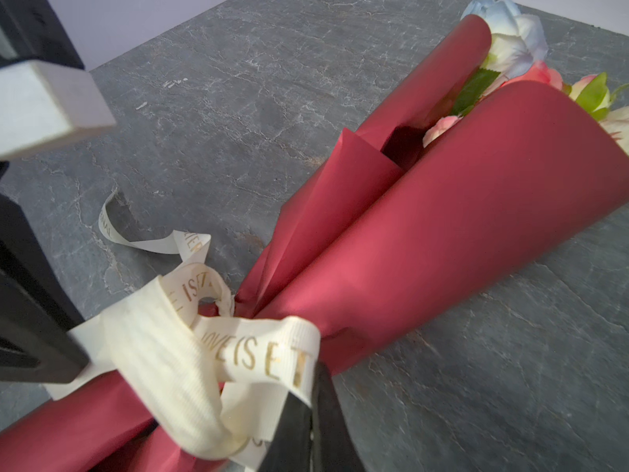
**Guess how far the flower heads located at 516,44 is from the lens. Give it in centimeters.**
around 19.6 cm

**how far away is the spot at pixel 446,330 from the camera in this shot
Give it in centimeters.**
around 18.5 cm

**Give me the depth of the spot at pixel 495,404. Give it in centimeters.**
around 16.4 cm

